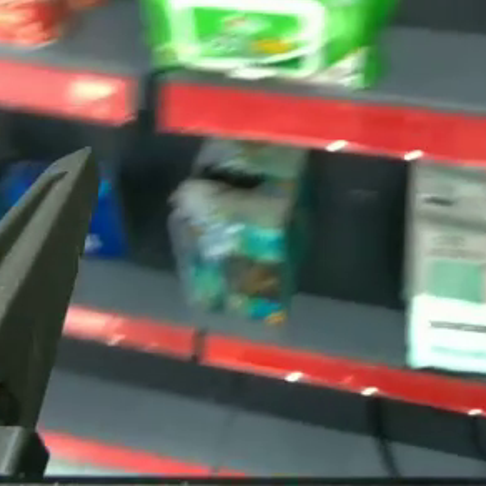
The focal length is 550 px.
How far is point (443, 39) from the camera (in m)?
0.525
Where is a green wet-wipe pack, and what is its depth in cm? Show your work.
Pixel: (265, 9)
Edge pixels: (143, 5), (389, 15)
Size in pixels = sqrt((389 - 143)^2 + (15 - 5)^2) = 246 px
True size: about 19.1 cm
Distance = focal length * true size / size in pixels = 550 * 19.1 / 246 = 42.7 cm
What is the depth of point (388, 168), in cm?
84.5
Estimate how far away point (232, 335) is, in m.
0.713
